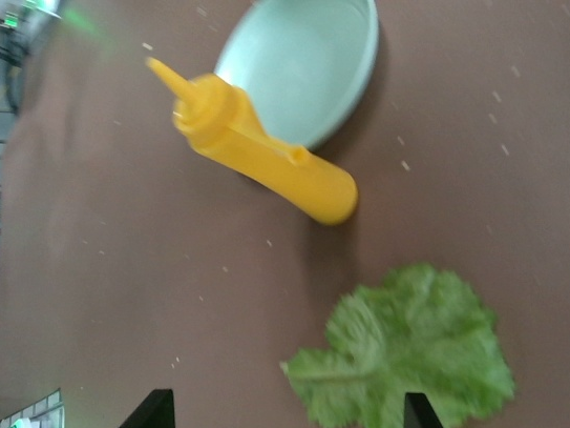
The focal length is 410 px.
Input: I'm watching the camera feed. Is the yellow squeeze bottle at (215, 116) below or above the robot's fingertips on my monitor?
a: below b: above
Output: b
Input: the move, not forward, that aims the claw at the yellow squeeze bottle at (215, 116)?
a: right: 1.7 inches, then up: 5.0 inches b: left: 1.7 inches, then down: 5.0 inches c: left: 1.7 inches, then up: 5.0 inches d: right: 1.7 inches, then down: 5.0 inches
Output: c
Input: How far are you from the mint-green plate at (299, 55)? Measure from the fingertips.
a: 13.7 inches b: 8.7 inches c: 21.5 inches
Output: a
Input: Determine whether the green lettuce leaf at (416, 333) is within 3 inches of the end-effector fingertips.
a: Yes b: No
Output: b
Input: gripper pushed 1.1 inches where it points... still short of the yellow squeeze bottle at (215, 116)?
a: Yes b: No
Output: a
